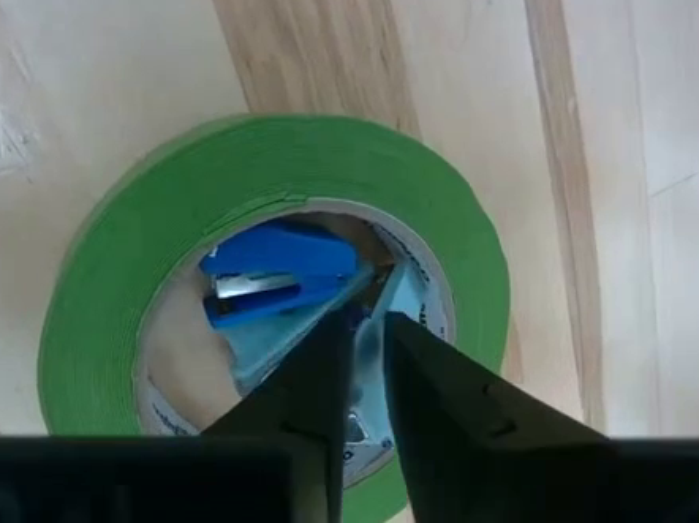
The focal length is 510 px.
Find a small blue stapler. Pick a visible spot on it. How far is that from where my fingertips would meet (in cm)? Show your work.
Where the fingertips would meet: pixel (368, 333), depth ≈ 11.0 cm
Small blue stapler: pixel (283, 264), depth ≈ 12.2 cm
Ahead = object depth - fingertip depth = 12.2 - 11.0 = 1.2 cm
Right of the fingertips ≈ -1.9 cm
Down from the fingertips ≈ -1.4 cm
Distance = √(ahead² + right² + down²) = √(1.2² + (-1.9)² + (-1.4)²) = 2.6 cm
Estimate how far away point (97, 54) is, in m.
0.115
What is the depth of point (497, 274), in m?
0.142
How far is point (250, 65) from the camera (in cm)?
12.8
